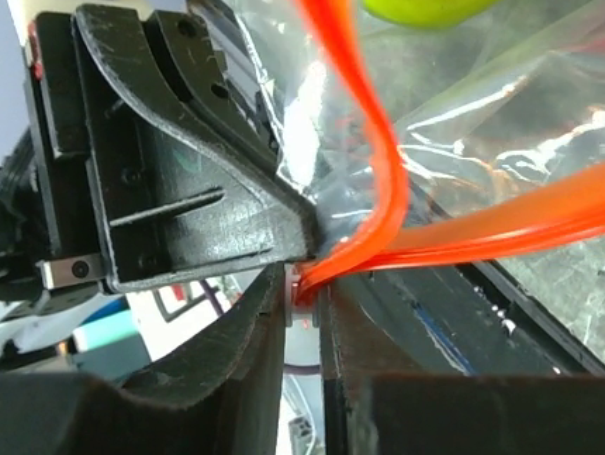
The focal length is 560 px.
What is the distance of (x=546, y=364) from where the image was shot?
0.283 metres

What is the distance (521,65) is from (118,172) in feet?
0.554

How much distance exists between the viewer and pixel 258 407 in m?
0.090

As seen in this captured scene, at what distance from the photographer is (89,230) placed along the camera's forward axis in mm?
203

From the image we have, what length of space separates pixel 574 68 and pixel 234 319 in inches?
6.89

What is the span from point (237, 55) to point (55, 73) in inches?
14.53

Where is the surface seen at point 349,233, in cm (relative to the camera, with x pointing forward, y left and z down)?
(13.4, -1.1, 0.1)

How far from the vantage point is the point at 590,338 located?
250 millimetres

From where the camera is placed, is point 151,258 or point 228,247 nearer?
point 228,247

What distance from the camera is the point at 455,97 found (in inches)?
10.90

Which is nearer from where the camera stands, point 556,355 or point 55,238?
point 55,238

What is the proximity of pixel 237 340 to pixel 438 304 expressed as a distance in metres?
0.285

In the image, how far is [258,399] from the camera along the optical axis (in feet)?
0.296

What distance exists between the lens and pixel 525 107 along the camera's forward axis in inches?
9.34

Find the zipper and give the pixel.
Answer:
(524, 224)

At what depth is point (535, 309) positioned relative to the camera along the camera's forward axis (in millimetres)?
279

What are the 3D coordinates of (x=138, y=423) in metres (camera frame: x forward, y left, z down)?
(0.045, 0.013, 0.015)

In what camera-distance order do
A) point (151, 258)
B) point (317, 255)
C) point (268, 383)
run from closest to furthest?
1. point (268, 383)
2. point (317, 255)
3. point (151, 258)
